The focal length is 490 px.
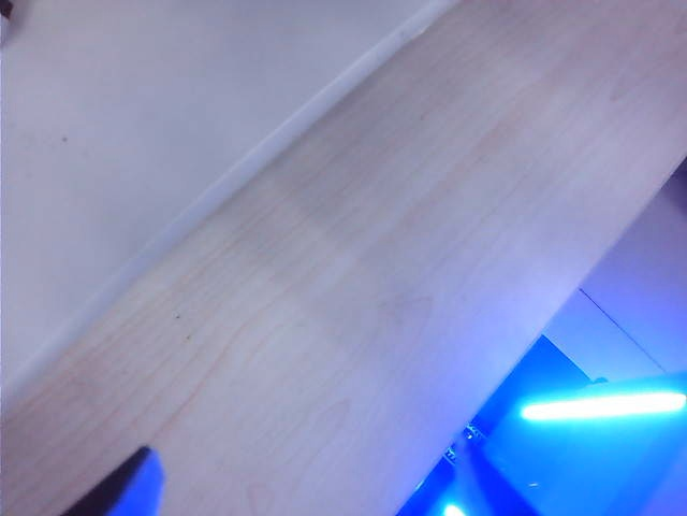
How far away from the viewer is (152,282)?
23.5 centimetres

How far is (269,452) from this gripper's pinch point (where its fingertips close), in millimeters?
145

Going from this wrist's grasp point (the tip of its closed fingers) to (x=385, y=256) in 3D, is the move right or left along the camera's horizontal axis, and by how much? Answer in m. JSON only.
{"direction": "right", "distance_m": 0.027}

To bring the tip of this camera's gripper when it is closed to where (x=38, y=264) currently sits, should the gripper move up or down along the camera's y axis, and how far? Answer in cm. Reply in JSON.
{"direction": "up", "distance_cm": 3.6}

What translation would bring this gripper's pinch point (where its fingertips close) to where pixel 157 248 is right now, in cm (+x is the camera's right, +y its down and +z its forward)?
(-6.4, -4.2, 8.9)

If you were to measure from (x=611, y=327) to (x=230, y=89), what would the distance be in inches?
41.83

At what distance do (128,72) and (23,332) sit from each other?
0.348 ft

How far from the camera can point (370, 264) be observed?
254mm

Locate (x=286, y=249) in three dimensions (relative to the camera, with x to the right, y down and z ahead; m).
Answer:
(-0.034, -0.005, 0.249)

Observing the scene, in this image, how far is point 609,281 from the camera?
1.072 m

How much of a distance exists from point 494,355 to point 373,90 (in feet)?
0.523

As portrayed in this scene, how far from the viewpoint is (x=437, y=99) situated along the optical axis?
0.923ft

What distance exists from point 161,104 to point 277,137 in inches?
1.84

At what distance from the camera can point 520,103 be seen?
0.290 metres

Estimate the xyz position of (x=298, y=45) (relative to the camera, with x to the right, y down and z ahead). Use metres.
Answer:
(-0.023, -0.092, 0.210)

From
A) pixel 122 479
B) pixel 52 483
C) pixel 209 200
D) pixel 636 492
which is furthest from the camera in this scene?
pixel 636 492

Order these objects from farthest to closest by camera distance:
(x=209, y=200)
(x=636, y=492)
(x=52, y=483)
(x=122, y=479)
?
(x=636, y=492)
(x=52, y=483)
(x=209, y=200)
(x=122, y=479)

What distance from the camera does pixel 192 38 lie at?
0.666 ft

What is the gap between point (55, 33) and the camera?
19.4 centimetres

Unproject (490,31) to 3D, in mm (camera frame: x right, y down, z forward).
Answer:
(83, -138, 297)

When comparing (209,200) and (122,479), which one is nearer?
(122,479)

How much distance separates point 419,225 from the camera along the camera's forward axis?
26.3 centimetres

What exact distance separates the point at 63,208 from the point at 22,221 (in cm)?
1.5

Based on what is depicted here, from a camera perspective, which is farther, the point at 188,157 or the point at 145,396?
the point at 145,396

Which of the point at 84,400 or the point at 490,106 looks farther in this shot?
the point at 490,106

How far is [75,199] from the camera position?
0.597ft
